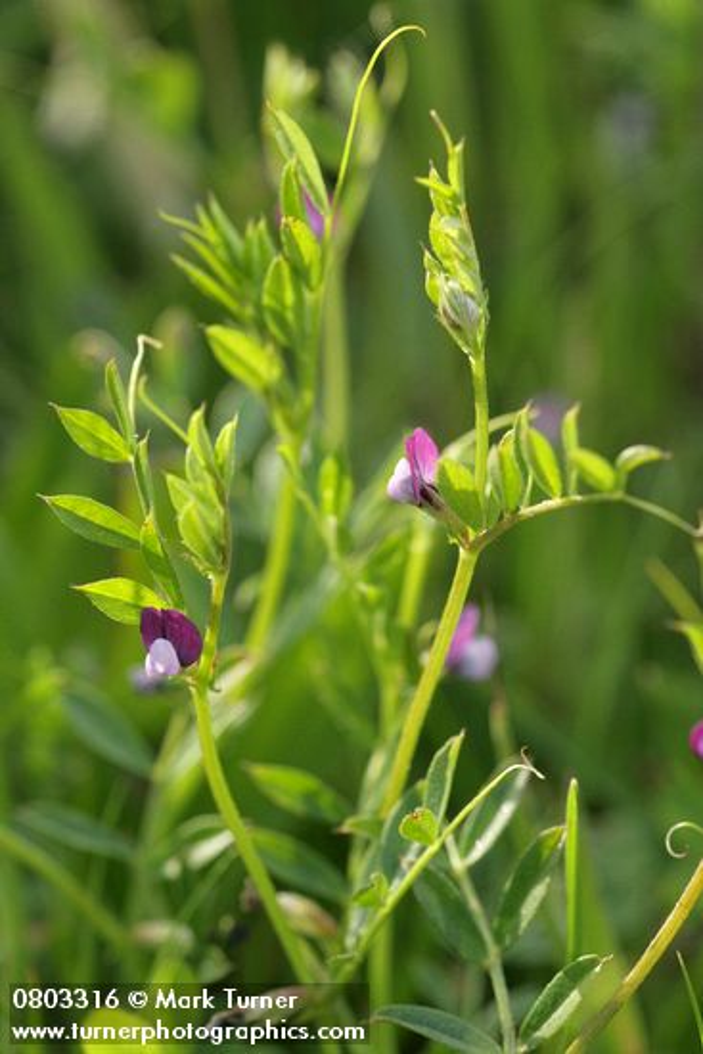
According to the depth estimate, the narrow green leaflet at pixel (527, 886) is 17.1 inches from the camera.
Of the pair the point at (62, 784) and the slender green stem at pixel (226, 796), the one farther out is the point at (62, 784).
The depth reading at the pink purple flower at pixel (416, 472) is 15.9 inches.
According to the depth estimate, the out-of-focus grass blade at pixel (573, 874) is 16.7 inches from the camera.
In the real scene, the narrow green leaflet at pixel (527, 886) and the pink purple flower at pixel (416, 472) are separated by 3.1 inches, point to point.
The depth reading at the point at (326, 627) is 21.0 inches.
